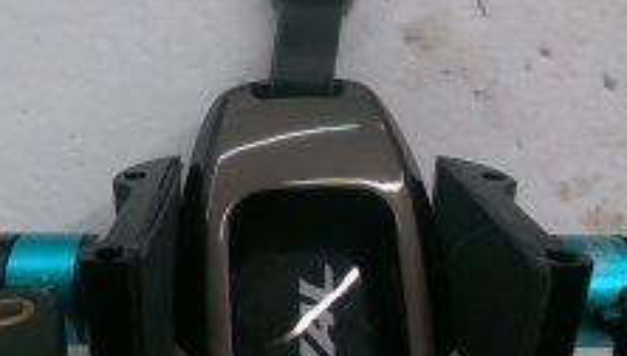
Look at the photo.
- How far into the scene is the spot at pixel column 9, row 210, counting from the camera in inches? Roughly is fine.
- 4 in or so.
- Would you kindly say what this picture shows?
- The picture shows a shiny, dark item that looks like a key fob with a strap, positioned between the black jaws of a gripper over a pale, marked surface.
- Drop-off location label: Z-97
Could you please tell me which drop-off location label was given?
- Location Z-97
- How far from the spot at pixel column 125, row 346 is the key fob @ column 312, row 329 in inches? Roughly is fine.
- ~1 in
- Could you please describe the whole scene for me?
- A glossy, dark object with a strap at its top lies between two black gripper jaws, and part of some pale lettering shows on its black inner panel. Bright teal cylindrical parts are visible at the left and right edges. The surface behind is whitish with a few brownish marks.
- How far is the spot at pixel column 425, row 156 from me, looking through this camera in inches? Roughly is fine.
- I'd say 5 in.
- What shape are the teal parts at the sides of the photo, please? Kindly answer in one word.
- Cylindrical
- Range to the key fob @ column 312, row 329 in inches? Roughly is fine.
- It's roughly 3 in from the lens.
